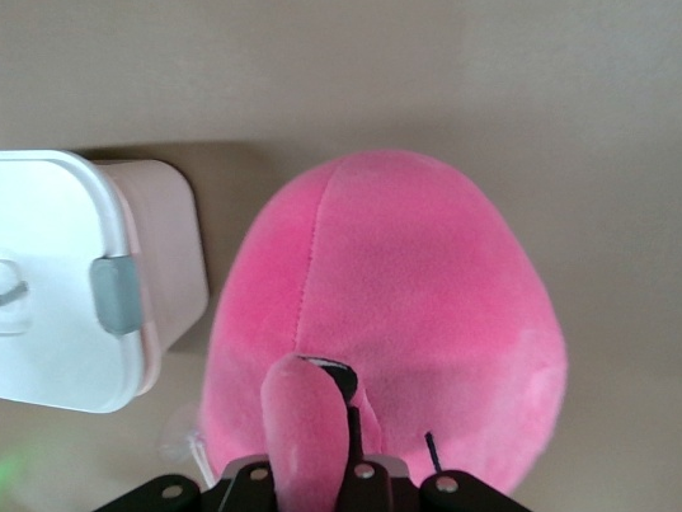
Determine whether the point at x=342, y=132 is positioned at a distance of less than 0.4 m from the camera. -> no
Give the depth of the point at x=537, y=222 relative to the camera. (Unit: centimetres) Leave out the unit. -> 44.1
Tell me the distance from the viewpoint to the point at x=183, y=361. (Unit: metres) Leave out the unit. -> 0.631
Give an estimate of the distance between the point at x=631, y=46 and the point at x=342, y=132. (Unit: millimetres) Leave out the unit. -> 251
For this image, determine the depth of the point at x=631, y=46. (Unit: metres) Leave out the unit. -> 0.375
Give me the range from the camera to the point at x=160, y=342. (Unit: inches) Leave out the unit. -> 17.5
